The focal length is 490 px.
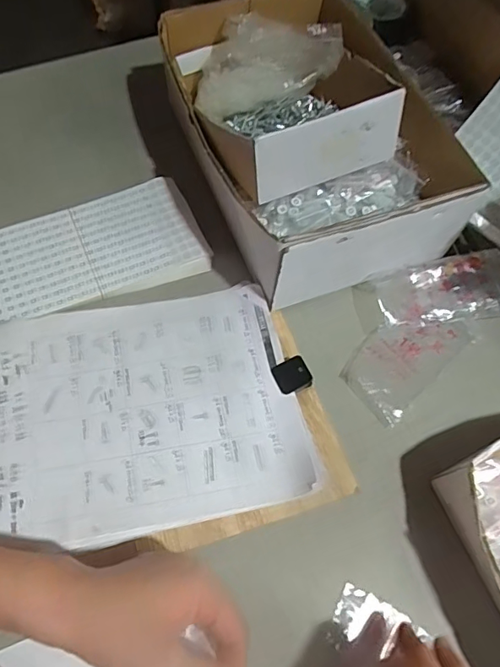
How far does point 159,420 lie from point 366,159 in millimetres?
315

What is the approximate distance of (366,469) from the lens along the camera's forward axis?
440mm

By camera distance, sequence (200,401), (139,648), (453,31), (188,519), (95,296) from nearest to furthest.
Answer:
(139,648) → (188,519) → (200,401) → (95,296) → (453,31)

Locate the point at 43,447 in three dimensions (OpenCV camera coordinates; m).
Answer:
(-0.179, 0.099, 0.413)

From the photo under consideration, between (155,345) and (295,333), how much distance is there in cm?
13.7

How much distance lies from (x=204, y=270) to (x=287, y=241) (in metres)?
0.13

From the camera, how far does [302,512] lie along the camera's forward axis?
415mm

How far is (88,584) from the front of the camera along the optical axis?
0.984 feet

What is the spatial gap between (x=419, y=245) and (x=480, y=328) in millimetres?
103

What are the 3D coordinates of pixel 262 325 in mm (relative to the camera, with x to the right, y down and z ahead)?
(11, -7, 477)

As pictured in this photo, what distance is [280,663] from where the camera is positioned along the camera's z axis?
0.37m

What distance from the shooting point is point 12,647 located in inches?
13.93

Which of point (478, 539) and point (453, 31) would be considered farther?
point (453, 31)

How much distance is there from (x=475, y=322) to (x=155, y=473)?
33.5 cm

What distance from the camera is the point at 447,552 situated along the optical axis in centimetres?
39.9

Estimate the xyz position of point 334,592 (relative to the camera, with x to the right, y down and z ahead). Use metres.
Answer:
(0.065, 0.203, 0.392)

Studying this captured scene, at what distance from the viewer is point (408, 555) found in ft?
1.34

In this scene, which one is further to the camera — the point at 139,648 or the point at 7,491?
the point at 7,491

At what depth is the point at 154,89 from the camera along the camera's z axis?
653mm

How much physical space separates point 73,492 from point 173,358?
146 mm

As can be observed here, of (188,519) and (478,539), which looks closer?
(478,539)

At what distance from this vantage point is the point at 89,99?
69.1cm

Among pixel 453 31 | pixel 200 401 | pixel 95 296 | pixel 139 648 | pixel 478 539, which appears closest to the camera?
pixel 139 648
